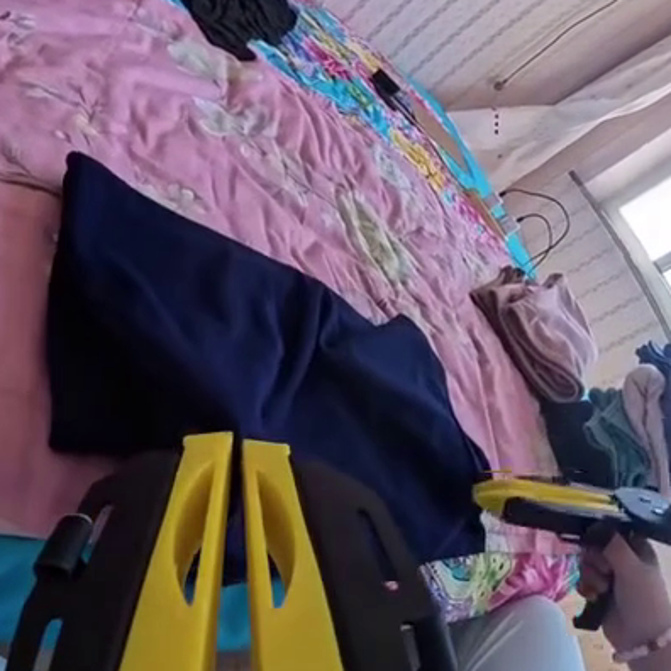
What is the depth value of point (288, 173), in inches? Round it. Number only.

25

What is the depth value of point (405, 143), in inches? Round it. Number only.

48

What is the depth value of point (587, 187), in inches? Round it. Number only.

86

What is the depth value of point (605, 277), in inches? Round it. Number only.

78

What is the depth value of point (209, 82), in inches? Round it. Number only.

24

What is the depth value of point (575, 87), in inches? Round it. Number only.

84

